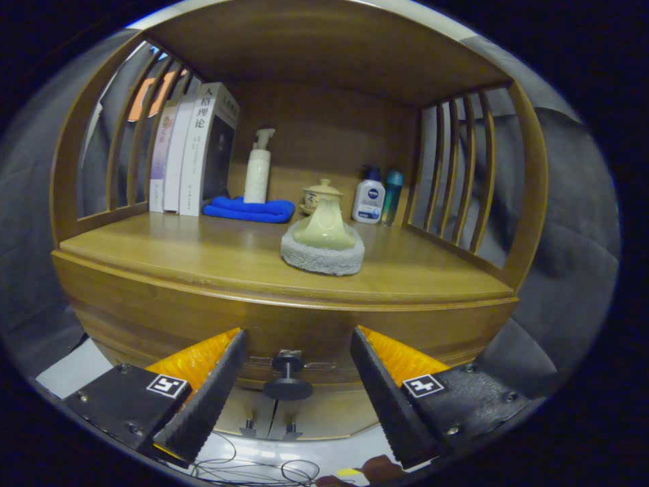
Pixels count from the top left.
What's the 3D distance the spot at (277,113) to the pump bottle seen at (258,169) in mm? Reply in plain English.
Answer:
Straight-line distance, the spot at (277,113) to the pump bottle seen at (258,169): 172 mm.
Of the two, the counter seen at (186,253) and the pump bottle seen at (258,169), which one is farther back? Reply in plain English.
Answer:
Between the counter seen at (186,253) and the pump bottle seen at (258,169), the more distant from the lens is the pump bottle.
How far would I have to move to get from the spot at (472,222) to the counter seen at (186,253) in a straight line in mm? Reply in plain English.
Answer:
Taking depth into account, the spot at (472,222) and the counter seen at (186,253) are 396 mm apart.
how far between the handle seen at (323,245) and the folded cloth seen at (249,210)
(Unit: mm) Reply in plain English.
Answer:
Measured point to point, the handle seen at (323,245) and the folded cloth seen at (249,210) are 199 mm apart.
